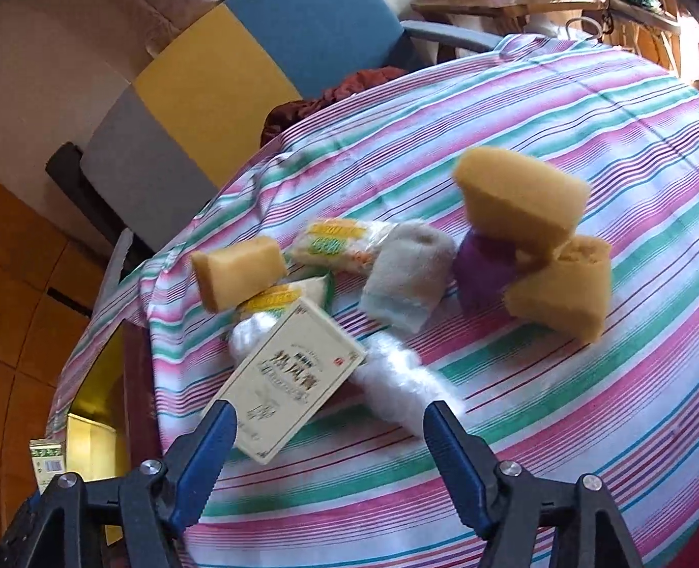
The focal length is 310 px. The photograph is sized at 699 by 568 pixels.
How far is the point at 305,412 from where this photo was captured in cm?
16.8

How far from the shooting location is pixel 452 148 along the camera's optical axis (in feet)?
0.958

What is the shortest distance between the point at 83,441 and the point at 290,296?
488 millimetres

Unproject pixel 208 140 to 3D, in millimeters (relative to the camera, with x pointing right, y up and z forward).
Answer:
(-414, 445, 806)

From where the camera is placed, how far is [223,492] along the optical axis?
19.6 cm

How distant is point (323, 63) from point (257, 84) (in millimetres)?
193

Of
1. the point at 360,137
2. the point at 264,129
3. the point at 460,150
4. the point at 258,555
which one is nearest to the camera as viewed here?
the point at 258,555

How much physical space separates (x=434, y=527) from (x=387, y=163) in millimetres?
329

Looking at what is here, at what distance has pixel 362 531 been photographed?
0.144 meters

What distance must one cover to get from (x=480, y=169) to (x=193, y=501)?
0.548 feet

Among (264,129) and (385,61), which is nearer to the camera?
(264,129)

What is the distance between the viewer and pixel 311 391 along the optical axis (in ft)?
0.560

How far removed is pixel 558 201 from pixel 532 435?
0.401ft

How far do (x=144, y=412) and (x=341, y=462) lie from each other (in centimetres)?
22.2

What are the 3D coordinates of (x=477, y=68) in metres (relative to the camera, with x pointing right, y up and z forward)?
(0.198, 0.331, 0.362)

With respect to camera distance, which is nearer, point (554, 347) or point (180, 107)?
point (554, 347)

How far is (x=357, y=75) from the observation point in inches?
23.68

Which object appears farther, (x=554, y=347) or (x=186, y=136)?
(x=186, y=136)

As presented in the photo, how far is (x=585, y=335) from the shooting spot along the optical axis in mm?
136

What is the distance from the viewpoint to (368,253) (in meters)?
0.242

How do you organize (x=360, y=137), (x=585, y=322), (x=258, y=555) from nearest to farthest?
(x=585, y=322)
(x=258, y=555)
(x=360, y=137)

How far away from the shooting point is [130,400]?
0.804ft

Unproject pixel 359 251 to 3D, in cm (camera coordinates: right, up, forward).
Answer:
(0.8, 2.6, 24.5)
